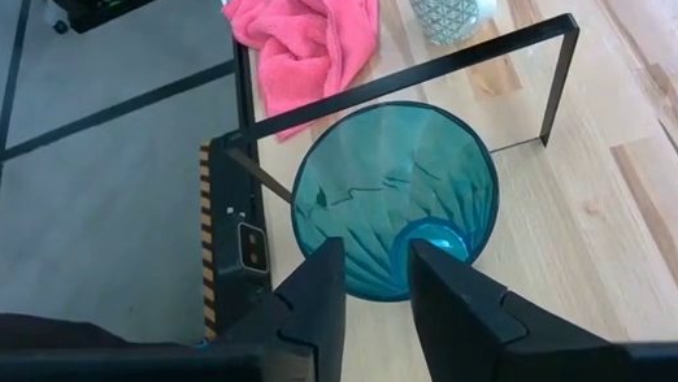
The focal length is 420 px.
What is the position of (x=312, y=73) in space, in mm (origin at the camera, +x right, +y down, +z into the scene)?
(-29, -127, 455)

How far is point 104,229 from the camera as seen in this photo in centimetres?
156.2

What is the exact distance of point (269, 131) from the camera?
24.3 cm

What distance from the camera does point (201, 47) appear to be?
5.673 feet

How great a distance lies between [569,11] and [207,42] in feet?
5.227

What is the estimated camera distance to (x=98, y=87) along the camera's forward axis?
185.4 cm

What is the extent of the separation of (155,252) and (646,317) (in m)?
1.433

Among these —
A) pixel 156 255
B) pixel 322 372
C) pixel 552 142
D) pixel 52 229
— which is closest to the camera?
pixel 322 372

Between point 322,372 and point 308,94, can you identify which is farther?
point 308,94

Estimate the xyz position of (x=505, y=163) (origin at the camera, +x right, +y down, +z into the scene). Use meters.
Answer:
(0.131, -0.022, 0.327)

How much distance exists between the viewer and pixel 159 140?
5.333ft

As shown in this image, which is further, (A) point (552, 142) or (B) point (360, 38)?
(B) point (360, 38)

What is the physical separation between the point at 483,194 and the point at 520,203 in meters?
0.166

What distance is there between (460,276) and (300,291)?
0.105 ft

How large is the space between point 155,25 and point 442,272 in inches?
83.46

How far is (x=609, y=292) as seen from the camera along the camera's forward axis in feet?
1.032

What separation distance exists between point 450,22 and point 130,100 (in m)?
1.688

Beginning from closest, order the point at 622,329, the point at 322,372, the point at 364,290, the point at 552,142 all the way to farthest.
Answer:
the point at 322,372 → the point at 364,290 → the point at 622,329 → the point at 552,142

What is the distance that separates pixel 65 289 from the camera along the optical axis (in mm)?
1525

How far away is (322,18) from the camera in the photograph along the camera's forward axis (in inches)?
18.42

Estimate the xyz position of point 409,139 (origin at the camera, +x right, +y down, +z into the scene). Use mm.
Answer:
(31, -23, 187)

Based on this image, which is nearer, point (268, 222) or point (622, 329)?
point (622, 329)

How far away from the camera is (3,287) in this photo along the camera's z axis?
163.2 cm
